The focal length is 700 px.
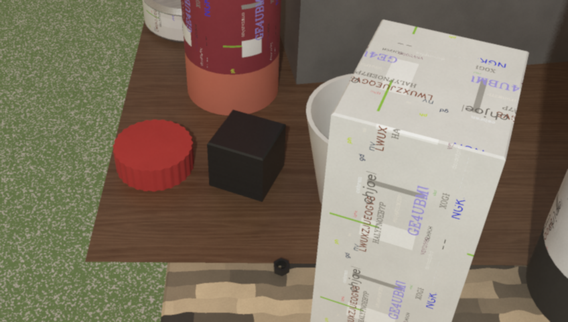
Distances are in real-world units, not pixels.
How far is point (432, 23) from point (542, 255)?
0.767ft

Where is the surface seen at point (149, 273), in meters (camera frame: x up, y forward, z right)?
(-0.196, 1.218, -0.235)

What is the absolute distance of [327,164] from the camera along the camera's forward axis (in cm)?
28.1

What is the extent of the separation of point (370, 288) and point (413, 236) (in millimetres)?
44

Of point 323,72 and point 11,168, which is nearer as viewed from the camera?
point 323,72

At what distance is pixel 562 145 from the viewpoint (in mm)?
545

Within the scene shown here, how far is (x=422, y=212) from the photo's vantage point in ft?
0.915

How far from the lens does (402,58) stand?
292 millimetres

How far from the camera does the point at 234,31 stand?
0.506 metres

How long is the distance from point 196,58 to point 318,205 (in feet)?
0.490

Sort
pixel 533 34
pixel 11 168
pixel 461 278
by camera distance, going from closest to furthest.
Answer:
pixel 461 278
pixel 533 34
pixel 11 168

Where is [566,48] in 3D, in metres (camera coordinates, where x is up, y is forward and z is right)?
(0.100, 0.622, 0.252)

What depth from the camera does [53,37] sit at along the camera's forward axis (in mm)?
1754

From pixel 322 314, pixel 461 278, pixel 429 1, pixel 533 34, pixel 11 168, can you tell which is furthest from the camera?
pixel 11 168

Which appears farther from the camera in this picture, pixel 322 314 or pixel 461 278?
pixel 322 314

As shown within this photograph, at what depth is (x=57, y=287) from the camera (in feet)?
3.903

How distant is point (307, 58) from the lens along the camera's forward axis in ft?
1.892

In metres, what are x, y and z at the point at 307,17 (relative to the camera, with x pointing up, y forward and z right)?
(0.113, 0.551, 0.018)

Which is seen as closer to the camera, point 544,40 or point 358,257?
point 358,257

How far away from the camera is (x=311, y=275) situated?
44.4 centimetres

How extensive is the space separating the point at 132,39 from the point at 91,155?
43.7cm

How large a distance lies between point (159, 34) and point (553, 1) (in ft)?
1.125

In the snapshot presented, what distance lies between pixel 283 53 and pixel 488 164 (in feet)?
1.293
